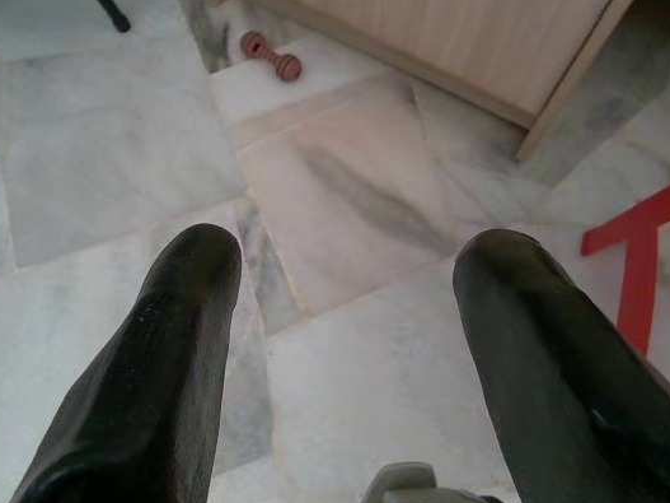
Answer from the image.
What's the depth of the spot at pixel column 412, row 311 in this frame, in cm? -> Around 65.0 centimetres.
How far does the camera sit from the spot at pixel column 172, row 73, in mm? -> Around 795 millimetres.
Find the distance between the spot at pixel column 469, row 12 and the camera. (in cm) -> Around 60.0 centimetres.
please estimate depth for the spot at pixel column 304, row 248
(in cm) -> Around 67.8 centimetres.
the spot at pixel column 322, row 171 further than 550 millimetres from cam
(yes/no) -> Yes.
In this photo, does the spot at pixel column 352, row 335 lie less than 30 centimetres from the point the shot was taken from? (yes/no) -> No.
